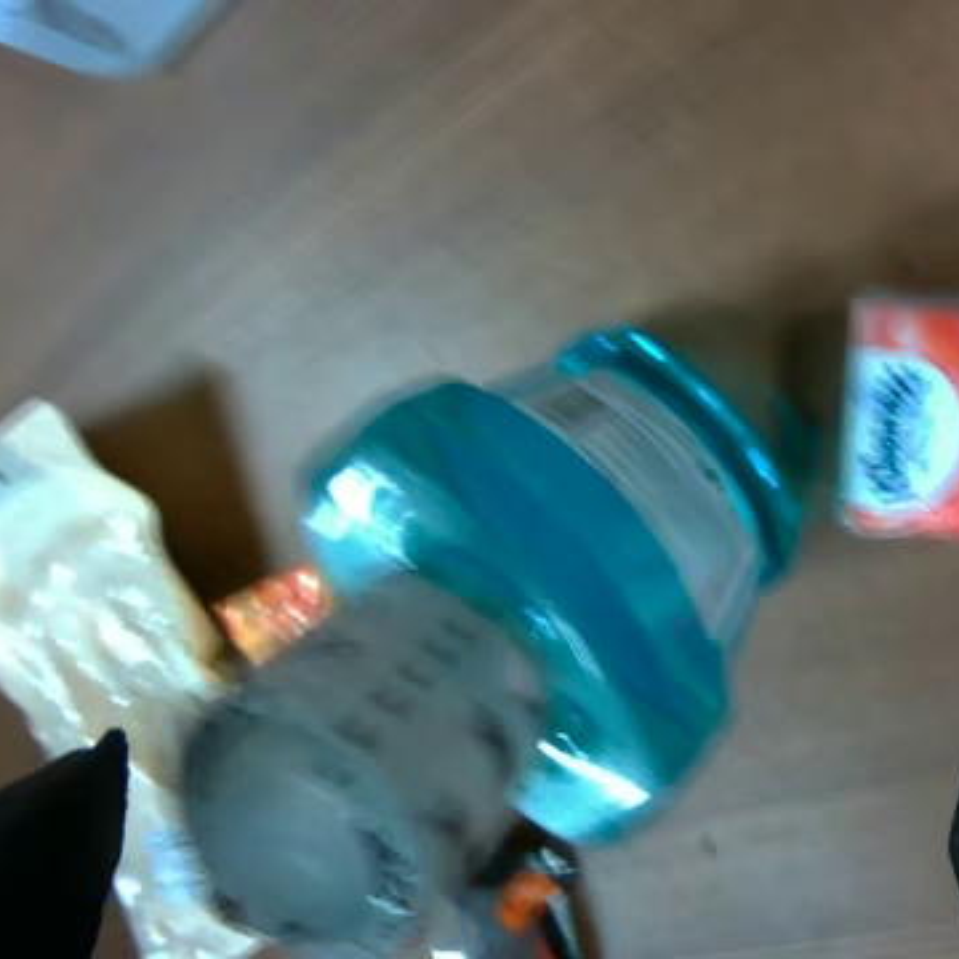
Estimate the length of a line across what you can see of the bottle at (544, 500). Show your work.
True size ~ 6.7 cm
Opposite edges: (444, 381), (726, 718)
Size in pixels = sqrt((726 - 444)**2 + (718 - 381)**2) = 439 px
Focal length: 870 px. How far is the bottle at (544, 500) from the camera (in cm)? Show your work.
Depth = focal length * true size / size in pixels = 870 * 6.7 / 439 = 13.3 cm
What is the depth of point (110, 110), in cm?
28.6
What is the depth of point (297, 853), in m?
0.081
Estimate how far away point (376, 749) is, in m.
0.081
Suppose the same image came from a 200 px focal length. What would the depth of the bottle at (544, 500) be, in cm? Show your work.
Depth = focal length * true size / size in pixels = 200 * 6.7 / 439 = 3.1 cm
